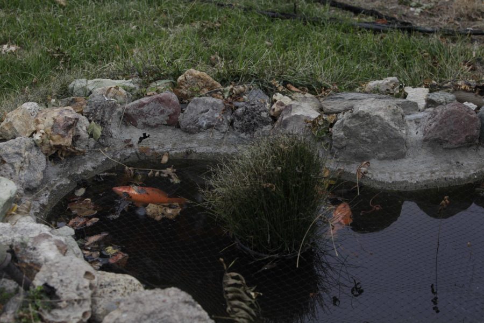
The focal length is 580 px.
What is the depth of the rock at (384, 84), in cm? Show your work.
Opposite edges: (363, 90), (399, 81)
Actual size ~ 31.1 cm
Size in the image = sqrt((399 - 363)**2 + (90 - 81)**2) = 37 px
Distance from the camera = focal length * actual size / size in the image = 580 * 31.1 / 37 = 487.5 cm
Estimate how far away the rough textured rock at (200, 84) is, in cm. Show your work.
Opposite edges: (177, 96), (219, 83)
Actual size ~ 36.6 cm
Size in the image = sqrt((219 - 177)**2 + (96 - 83)**2) = 44 px
Distance from the camera = focal length * actual size / size in the image = 580 * 36.6 / 44 = 482.5 cm
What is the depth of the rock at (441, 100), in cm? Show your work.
Opposite edges: (425, 105), (455, 97)
Actual size ~ 24.8 cm
Size in the image = sqrt((455 - 425)**2 + (105 - 97)**2) = 31 px
Distance from the camera = focal length * actual size / size in the image = 580 * 24.8 / 31 = 464.0 cm
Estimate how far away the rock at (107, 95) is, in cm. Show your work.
Opposite edges: (90, 94), (131, 100)
Actual size ~ 33.4 cm
Size in the image = sqrt((131 - 90)**2 + (100 - 94)**2) = 41 px
Distance from the camera = focal length * actual size / size in the image = 580 * 33.4 / 41 = 472.5 cm
